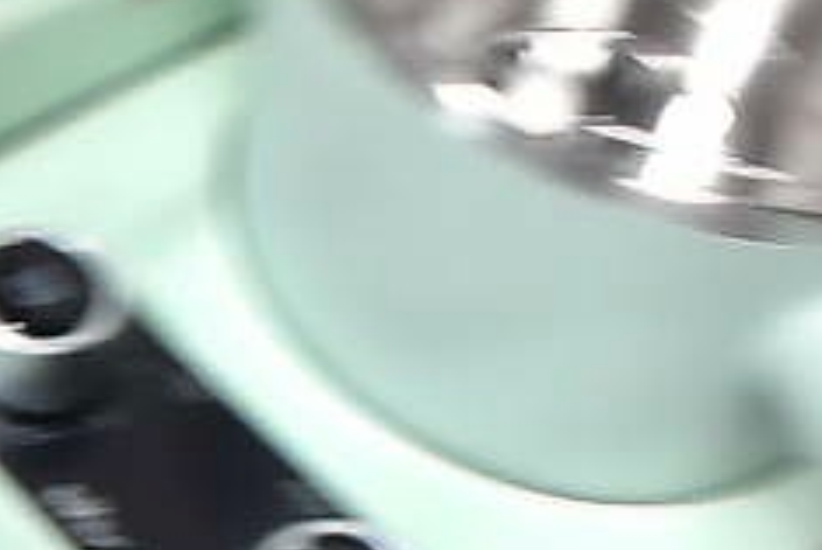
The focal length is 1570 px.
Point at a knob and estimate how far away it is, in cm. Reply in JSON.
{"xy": [26, 320], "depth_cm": 30.1}
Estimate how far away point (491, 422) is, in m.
0.31
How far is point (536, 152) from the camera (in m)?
0.26
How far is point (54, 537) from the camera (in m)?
0.30
